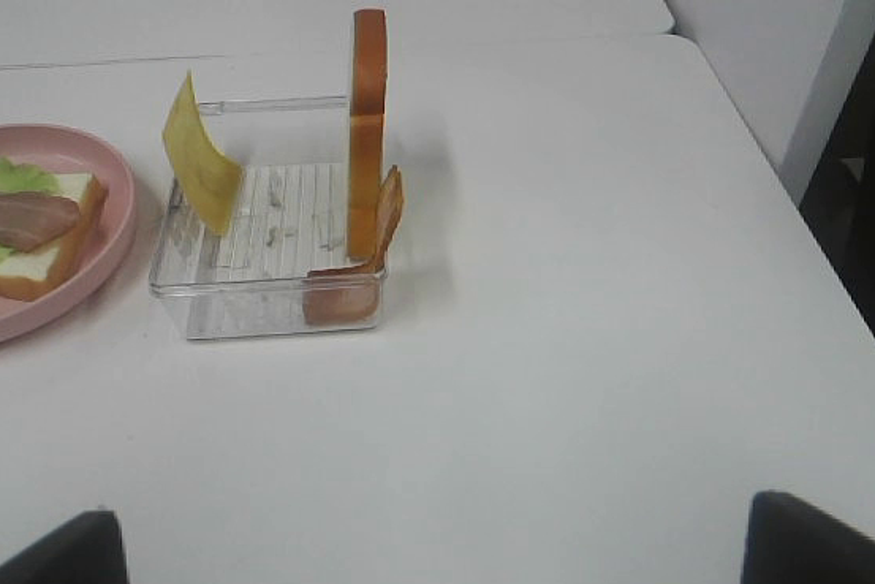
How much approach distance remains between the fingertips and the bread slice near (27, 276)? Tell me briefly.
Around 36.9 centimetres to go.
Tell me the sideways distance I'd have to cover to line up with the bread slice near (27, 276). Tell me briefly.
Should be 23.3 centimetres to the left.
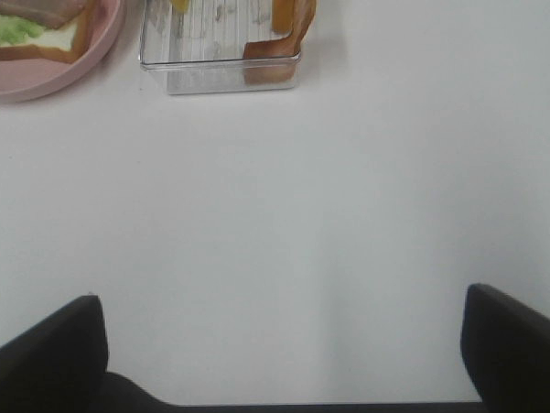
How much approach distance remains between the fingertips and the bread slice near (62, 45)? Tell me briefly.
Around 33.7 centimetres to go.
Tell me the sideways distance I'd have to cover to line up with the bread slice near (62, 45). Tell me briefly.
Should be 18.6 centimetres to the left.
